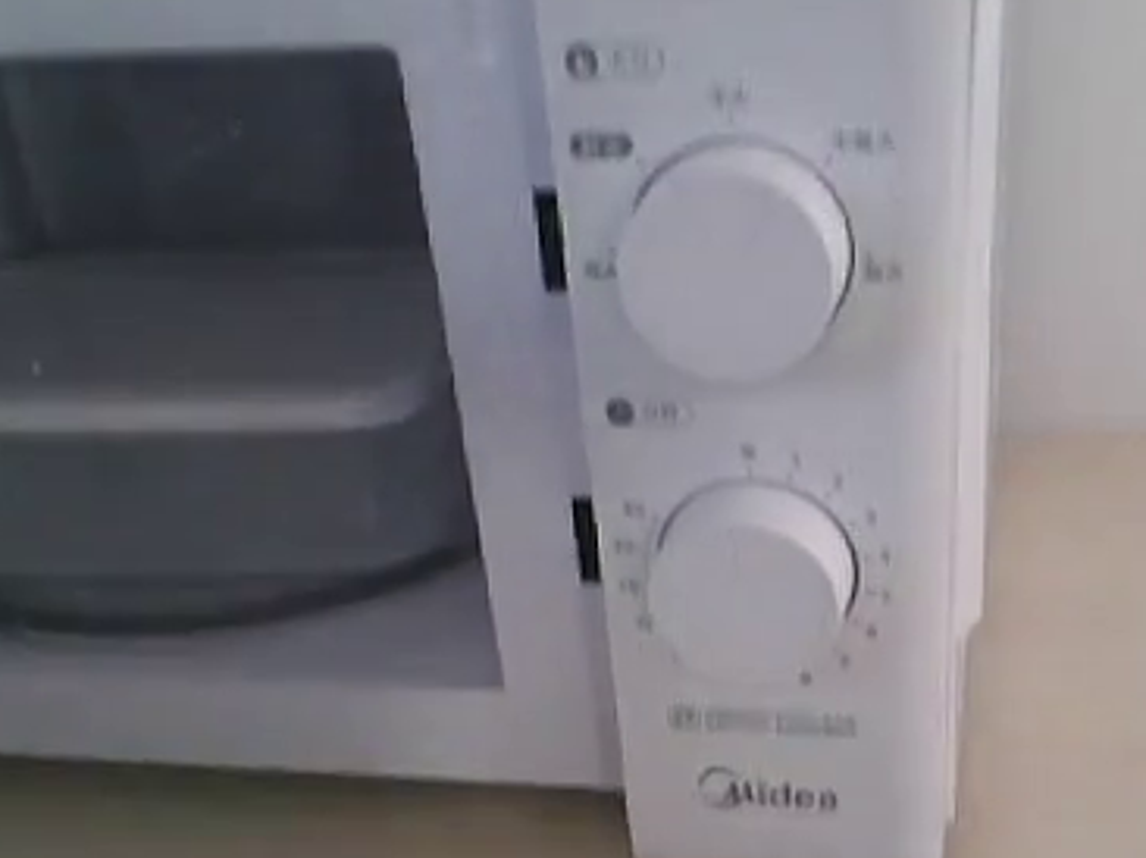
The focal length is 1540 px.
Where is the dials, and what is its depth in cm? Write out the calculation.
Position in the image: (737, 261)
Edge pixels: (679, 370), (788, 151)
Span in pixels = sqrt((788 - 679)^2 + (370 - 151)^2) = 245 px
Physical span: about 4.7 cm
Depth = focal length * physical span / span in pixels = 1540 * 4.7 / 245 = 29.5 cm
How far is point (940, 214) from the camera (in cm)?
30.4
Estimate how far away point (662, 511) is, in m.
0.348
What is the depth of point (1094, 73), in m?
0.593
